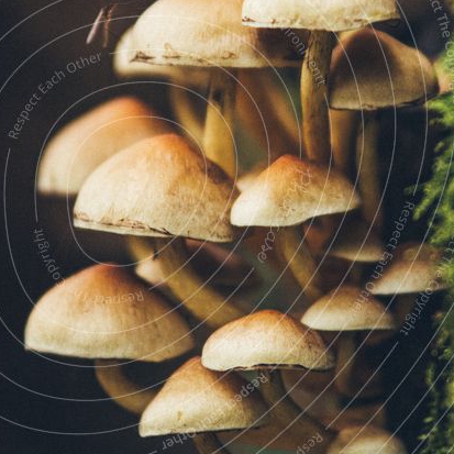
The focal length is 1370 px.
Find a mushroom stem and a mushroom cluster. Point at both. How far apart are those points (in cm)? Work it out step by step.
Mushroom stem: pixel (317, 97), depth ~ 29.5 cm
Mushroom cluster: pixel (251, 196), depth ~ 28.1 cm
Gap across the image ~ 2.6 cm
Depth gap = 29.5 - 28.1 = 1.4 cm
Total distance = sqrt(gap across the image**2 + depth gap**2) = sqrt(2.6**2 + 1.4**2) = 3.0 cm
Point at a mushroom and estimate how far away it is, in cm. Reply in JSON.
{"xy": [322, 12], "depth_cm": 27.2}
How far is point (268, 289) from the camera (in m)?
0.305
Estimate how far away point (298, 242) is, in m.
0.297
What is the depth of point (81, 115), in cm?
30.9
